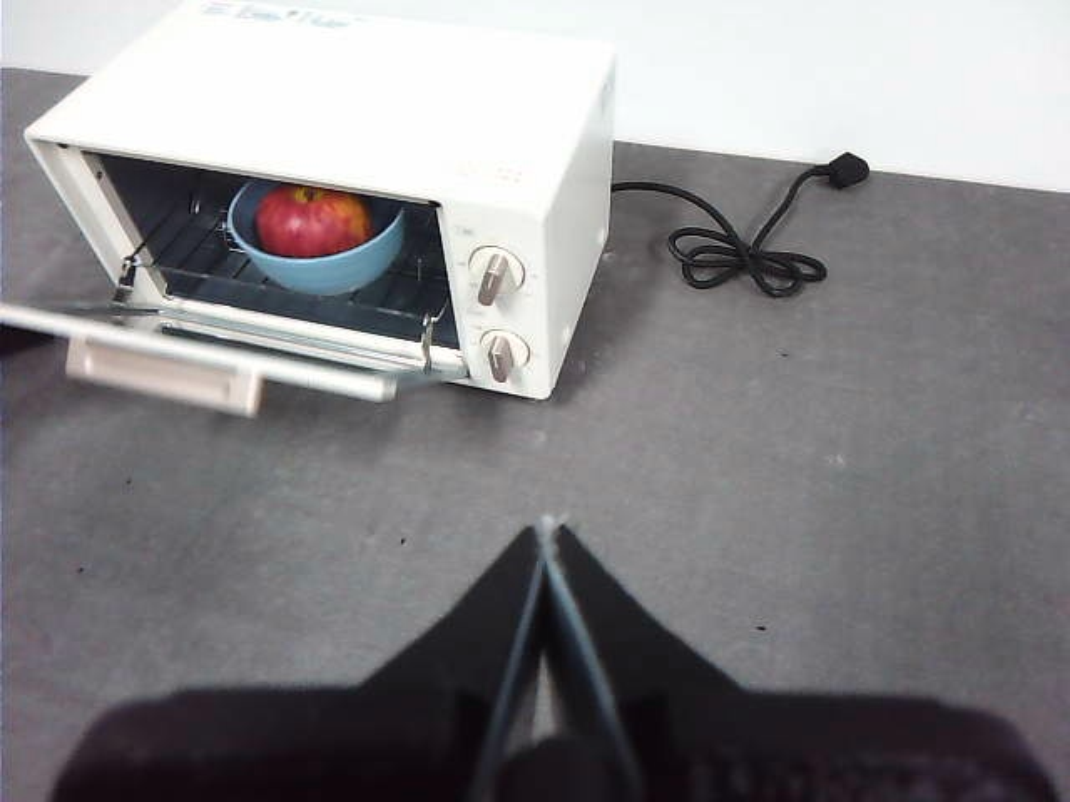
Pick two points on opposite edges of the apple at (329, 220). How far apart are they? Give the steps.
True size: about 7.5 cm
Edges: (256, 220), (370, 220)
Size in pixels = 370 - 256 = 114 px
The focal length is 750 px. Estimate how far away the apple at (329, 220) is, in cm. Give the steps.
Distance from the camera = focal length * true size / size in pixels = 750 * 7.5 / 114 = 49.3 cm
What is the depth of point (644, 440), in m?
0.580
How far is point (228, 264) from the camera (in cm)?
60.4
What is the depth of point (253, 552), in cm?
52.4
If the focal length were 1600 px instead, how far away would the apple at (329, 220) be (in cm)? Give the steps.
Distance from the camera = focal length * true size / size in pixels = 1600 * 7.5 / 114 = 105.3 cm
